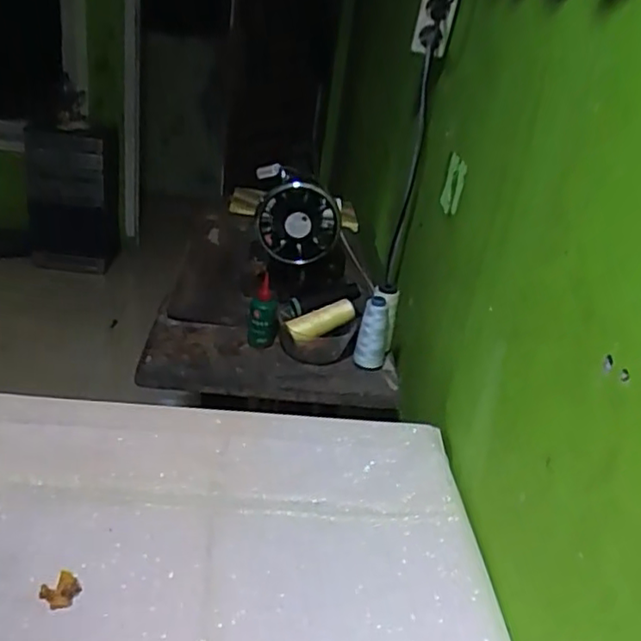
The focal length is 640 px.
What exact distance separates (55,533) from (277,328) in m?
0.443

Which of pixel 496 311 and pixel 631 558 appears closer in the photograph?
pixel 631 558

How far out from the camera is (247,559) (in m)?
0.640

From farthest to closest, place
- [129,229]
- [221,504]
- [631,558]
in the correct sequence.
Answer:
[129,229], [221,504], [631,558]

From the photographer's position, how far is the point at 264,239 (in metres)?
1.046

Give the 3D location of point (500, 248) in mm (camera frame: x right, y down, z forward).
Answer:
(199, -80, 709)

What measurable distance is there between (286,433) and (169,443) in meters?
0.144

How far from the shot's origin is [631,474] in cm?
43.5

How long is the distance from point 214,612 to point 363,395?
16.16 inches

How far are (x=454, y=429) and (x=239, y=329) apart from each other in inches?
15.35

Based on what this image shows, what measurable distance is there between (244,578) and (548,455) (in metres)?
0.309

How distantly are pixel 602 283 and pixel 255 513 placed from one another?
0.424 m

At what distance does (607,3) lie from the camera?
1.699 ft

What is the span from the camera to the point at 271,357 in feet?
3.190

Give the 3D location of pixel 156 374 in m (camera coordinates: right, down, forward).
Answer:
(-0.235, 0.077, 0.918)

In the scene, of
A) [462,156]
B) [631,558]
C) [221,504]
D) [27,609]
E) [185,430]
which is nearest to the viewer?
[631,558]

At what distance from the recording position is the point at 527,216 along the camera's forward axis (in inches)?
24.98

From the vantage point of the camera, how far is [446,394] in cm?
87.3

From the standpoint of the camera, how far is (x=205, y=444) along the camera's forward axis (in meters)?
0.768

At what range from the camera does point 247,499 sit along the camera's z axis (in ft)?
2.322

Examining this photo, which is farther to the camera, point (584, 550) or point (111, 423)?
point (111, 423)

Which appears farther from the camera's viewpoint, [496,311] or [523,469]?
[496,311]

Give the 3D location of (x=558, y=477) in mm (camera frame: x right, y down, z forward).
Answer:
(200, 132, 536)
